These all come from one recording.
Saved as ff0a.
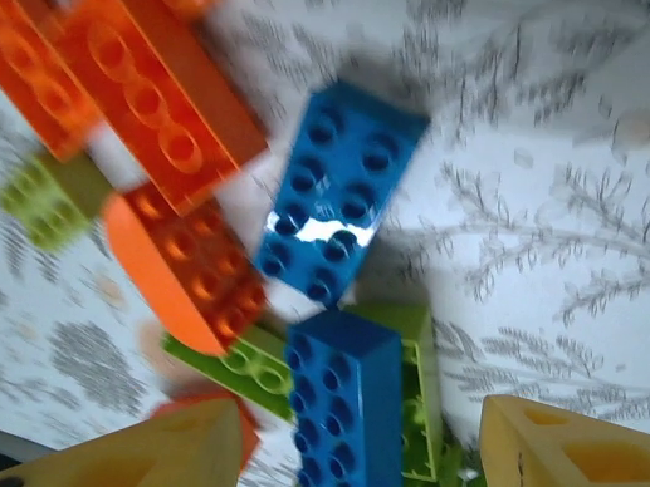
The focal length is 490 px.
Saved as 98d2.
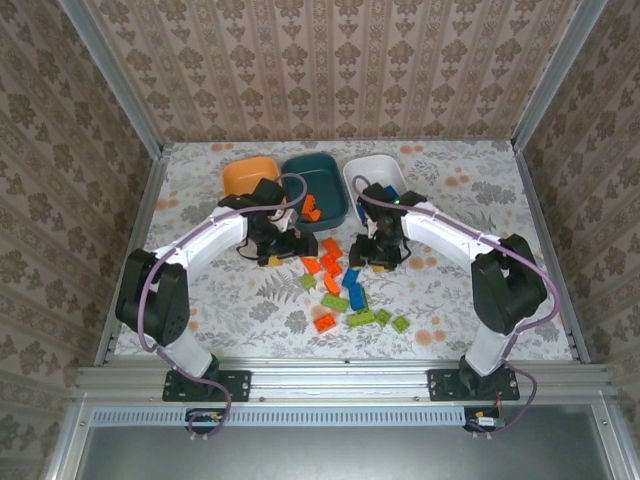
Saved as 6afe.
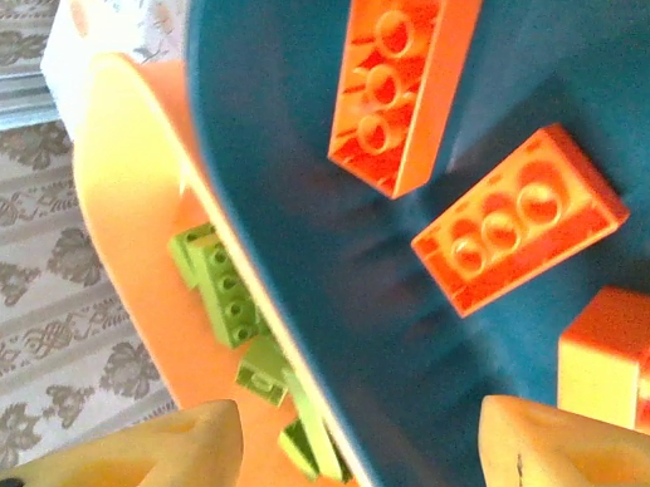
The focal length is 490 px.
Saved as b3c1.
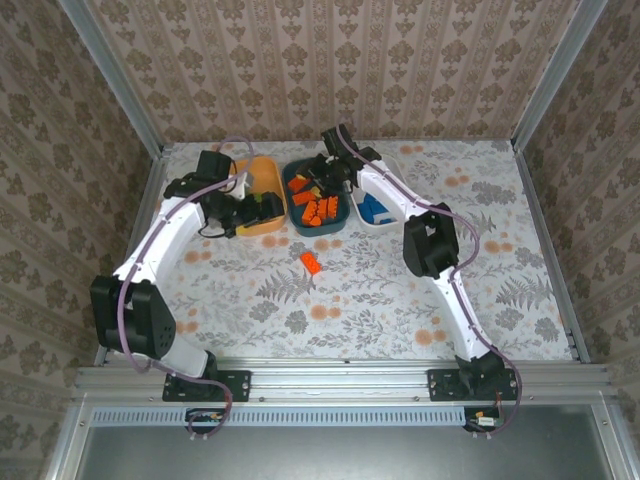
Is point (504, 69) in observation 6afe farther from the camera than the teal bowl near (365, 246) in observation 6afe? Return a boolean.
False

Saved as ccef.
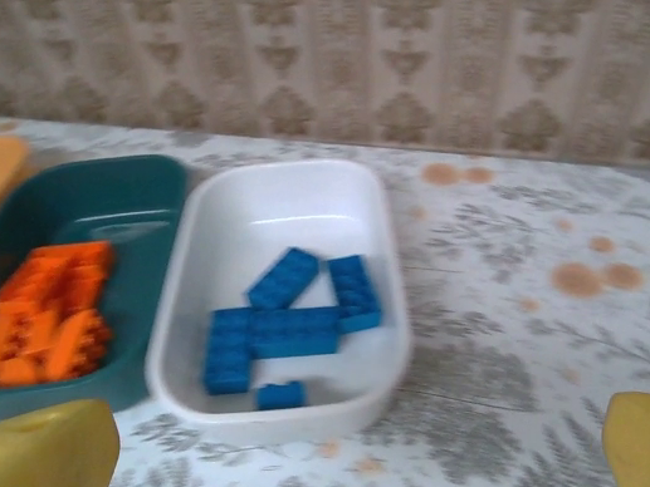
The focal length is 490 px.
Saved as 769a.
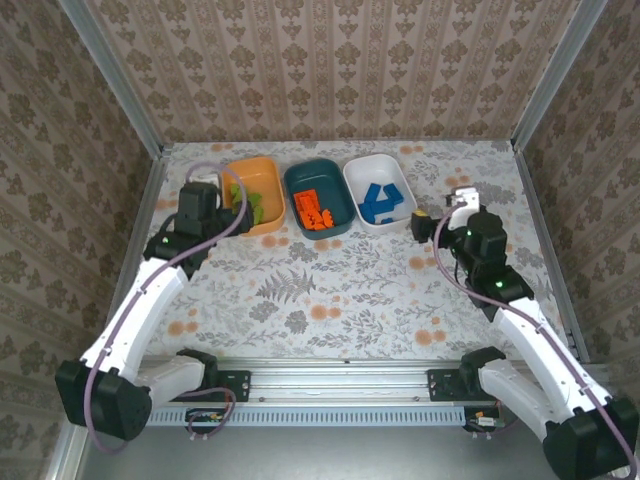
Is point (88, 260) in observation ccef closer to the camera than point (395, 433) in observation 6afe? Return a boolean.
False

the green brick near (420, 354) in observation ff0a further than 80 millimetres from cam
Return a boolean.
True

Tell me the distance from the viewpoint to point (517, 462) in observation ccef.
Approximately 309 millimetres

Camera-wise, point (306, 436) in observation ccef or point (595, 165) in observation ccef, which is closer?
Point (306, 436) in observation ccef

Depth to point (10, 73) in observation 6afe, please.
Approximately 510 millimetres

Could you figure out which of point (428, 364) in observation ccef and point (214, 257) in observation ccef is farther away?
Point (214, 257) in observation ccef

